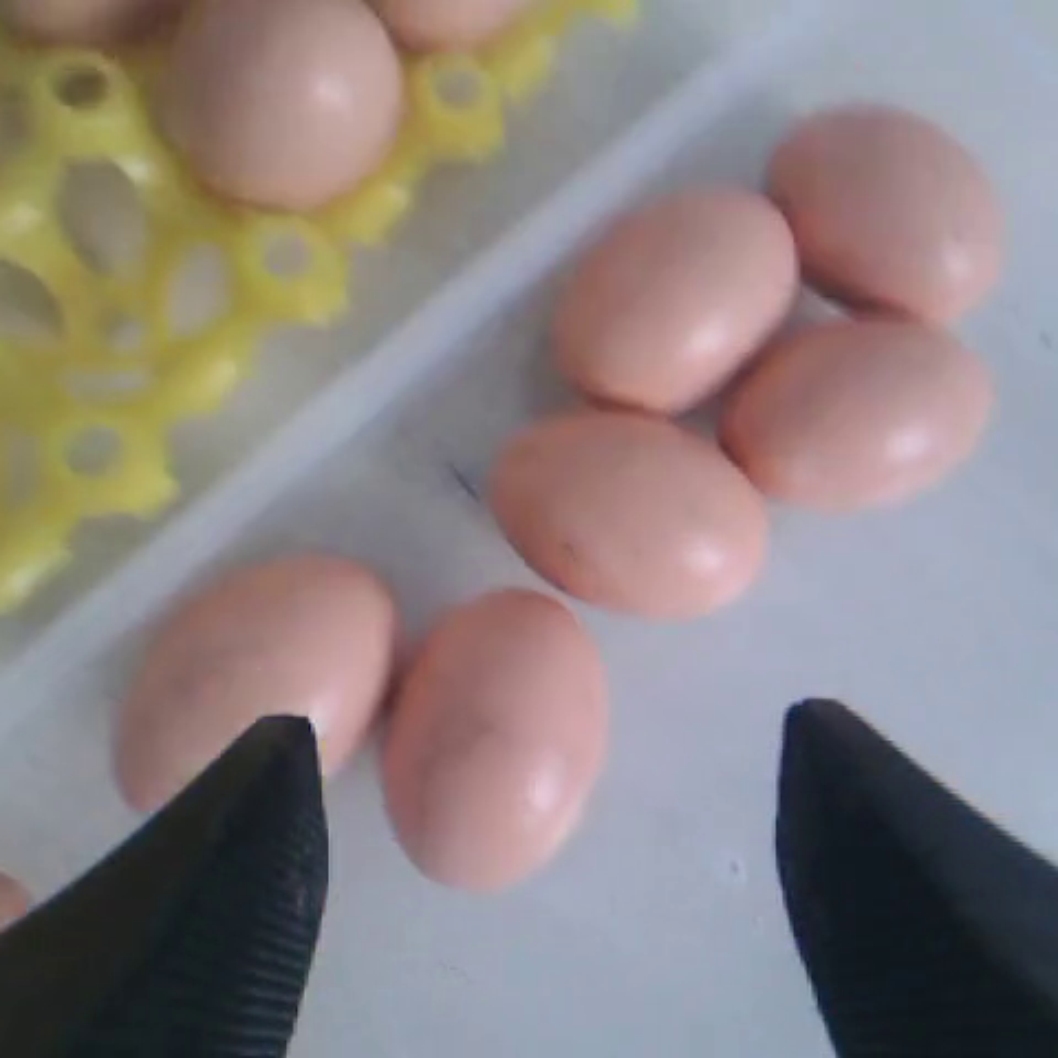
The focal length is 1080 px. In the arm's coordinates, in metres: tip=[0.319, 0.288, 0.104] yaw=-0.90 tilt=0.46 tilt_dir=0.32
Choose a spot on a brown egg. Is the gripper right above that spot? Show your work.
Brown egg: at (497, 739)
Going straight down, the gripper lands at: (459, 697)
Error right in the picture ≈ 0.006 m
Error up in the picture ≈ -0.007 m
Picture right, in the arm's axes = (cos(yaw), sin(yaw)) = (cos(-0.90), sin(-0.90)) = (0.622, -0.783)
Picture up, in the arm's axes = (-sin(yaw), cos(yaw)) = (0.783, 0.622)
Move = error right × picture right + error up × picture up = 0.006 × (0.622, -0.783) + (-0.007) × (0.783, 0.622) = (-0.002, -0.009) m
Goal = tip + move = (0.319, 0.288) + (-0.002, -0.009) = (0.317, 0.279) m
Distance to move = √((-0.002)² + (-0.009)²) = 0.009 m
Lined up (within 0.02 m)? 0.009 < 0.02, so yes
